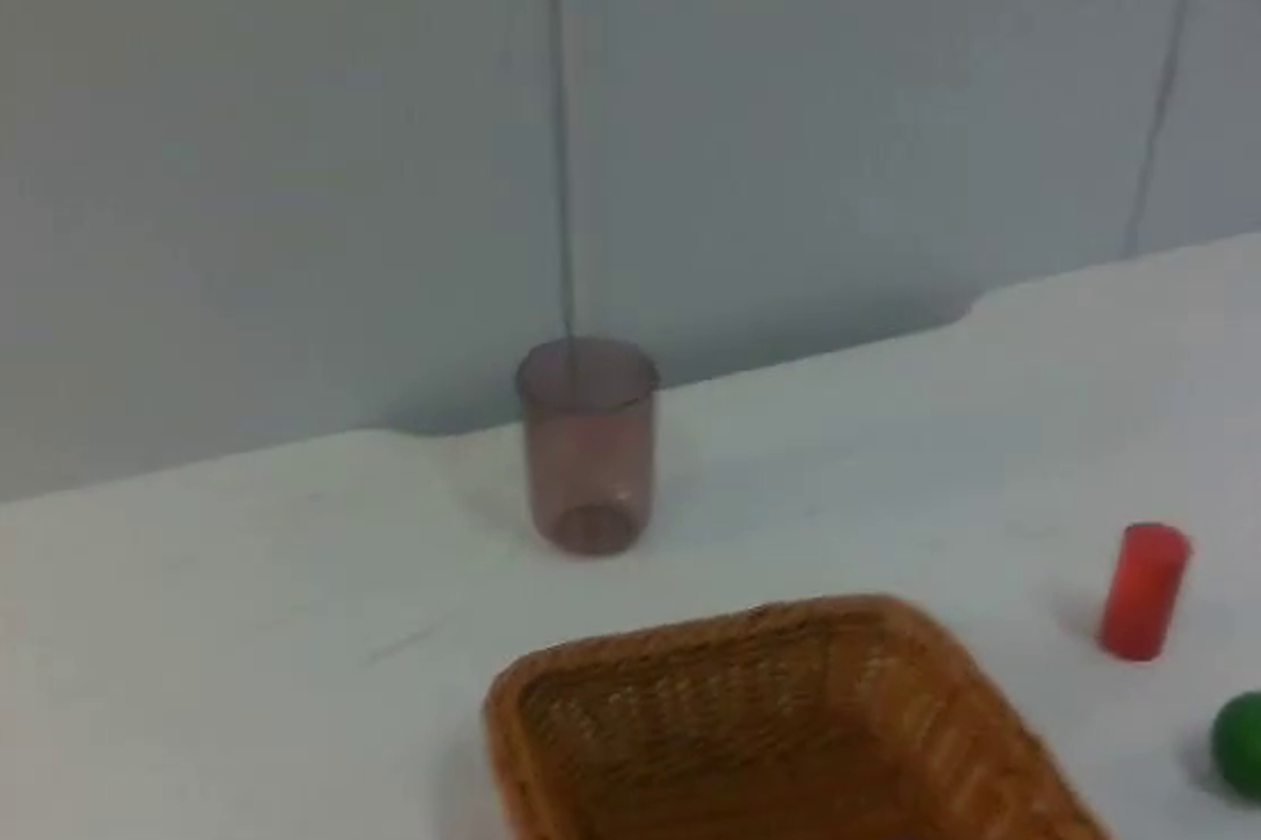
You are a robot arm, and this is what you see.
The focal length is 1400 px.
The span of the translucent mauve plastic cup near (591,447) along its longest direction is 4.4 inches.
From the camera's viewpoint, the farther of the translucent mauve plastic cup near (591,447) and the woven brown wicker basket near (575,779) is the translucent mauve plastic cup.
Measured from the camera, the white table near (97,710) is 26.0 inches away.
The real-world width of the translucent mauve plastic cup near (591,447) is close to 2.5 inches.
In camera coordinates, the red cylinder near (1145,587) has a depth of 25.0 inches.
